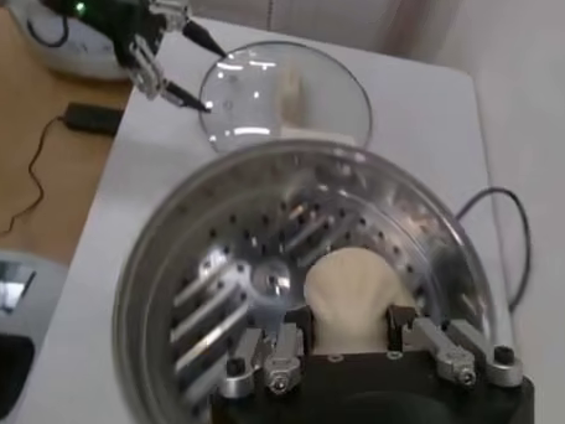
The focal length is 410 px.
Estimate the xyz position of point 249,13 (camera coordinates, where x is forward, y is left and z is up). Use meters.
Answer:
(1.068, 0.080, 0.507)

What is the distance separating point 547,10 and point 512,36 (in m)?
0.08

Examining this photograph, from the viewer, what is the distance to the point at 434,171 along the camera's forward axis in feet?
2.12

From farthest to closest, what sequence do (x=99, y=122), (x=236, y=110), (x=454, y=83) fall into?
(x=99, y=122), (x=454, y=83), (x=236, y=110)

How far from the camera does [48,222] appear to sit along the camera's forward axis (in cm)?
130.4

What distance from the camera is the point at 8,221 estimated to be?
4.241ft

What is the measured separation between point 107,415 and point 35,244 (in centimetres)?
97.4

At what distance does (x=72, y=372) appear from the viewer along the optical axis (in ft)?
1.55

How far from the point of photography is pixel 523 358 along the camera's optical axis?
510mm

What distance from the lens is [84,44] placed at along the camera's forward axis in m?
1.46

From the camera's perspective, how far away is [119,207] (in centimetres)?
57.0

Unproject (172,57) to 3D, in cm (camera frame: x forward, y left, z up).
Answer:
(69.6, 17.6, 25.2)

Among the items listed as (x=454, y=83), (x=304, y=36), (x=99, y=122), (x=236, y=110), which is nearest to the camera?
(x=236, y=110)

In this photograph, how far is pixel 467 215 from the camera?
0.62m

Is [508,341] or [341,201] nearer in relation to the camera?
[341,201]

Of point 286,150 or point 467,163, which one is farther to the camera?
point 467,163

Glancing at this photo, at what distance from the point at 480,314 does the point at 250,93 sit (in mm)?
495

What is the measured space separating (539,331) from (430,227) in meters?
0.26

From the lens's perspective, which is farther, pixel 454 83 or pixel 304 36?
pixel 304 36

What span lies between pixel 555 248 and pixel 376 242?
258 mm

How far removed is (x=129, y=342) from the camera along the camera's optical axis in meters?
0.30

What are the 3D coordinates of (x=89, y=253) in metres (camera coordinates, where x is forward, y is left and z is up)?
(0.537, 0.238, -0.052)

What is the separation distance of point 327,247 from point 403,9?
3.002 ft
